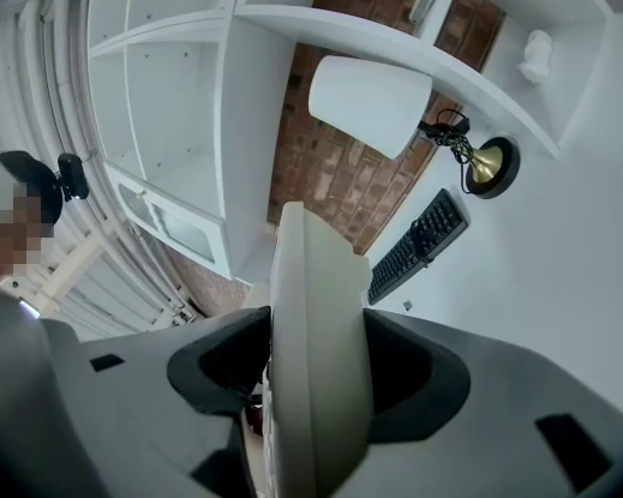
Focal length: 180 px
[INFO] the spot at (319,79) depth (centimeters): 21
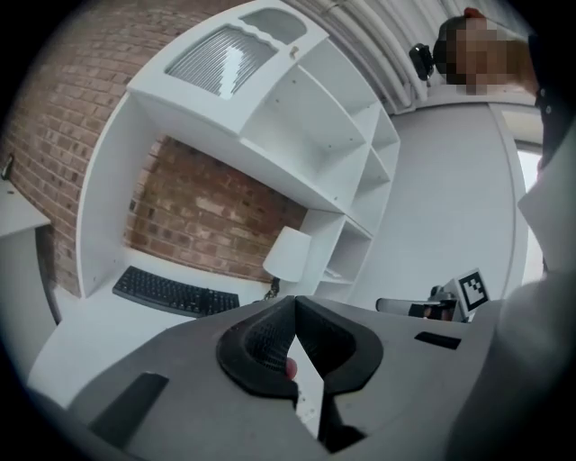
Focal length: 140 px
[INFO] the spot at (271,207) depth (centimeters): 66
